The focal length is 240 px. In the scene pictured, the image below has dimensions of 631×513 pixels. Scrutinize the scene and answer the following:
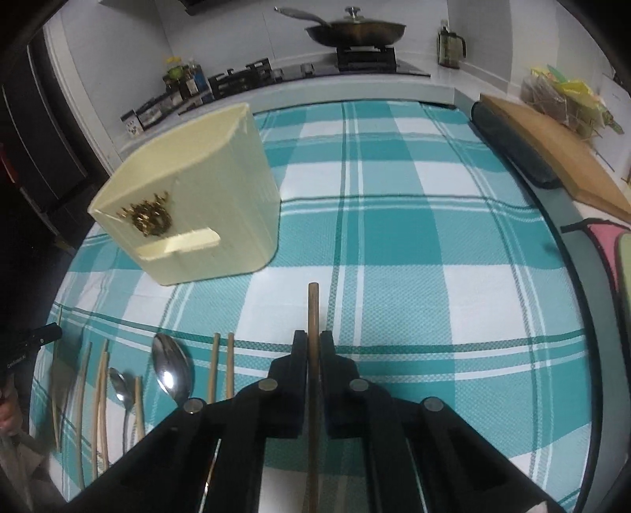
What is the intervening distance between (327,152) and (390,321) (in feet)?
0.893

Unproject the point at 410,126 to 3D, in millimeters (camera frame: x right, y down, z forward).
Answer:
(181, -267, 356)

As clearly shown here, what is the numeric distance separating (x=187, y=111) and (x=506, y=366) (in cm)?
91.1

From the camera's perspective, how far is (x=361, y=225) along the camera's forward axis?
0.786 feet

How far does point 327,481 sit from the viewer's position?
121 mm

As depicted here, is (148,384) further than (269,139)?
No

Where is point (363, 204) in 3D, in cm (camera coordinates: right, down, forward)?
(5.8, -7.6, 25.6)

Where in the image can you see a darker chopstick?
(312,308)

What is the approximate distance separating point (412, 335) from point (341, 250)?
0.101 meters

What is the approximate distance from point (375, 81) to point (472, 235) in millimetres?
443

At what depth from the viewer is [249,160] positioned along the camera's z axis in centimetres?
17.9

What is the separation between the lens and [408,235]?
0.729ft

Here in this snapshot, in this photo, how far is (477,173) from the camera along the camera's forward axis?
0.854 feet

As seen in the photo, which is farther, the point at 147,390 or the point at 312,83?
the point at 312,83

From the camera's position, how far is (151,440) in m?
0.049

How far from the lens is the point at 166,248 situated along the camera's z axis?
192 mm

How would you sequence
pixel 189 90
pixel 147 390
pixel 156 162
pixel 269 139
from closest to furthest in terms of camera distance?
pixel 147 390 < pixel 156 162 < pixel 269 139 < pixel 189 90

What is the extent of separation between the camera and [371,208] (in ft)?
0.822
